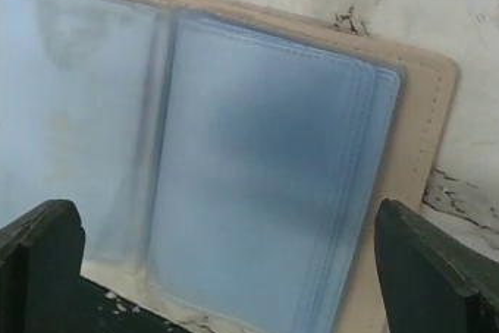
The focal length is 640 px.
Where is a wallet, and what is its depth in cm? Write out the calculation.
Pixel: (223, 123)
Edge pixels: (142, 273), (222, 1)
Size in the image = sqrt((222 - 142)**2 + (273 - 1)**2) = 284 px
True size ~ 9.4 cm
Depth = focal length * true size / size in the image = 640 * 9.4 / 284 = 21.2 cm
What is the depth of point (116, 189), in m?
0.212
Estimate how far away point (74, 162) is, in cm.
21.1
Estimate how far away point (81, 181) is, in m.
0.213
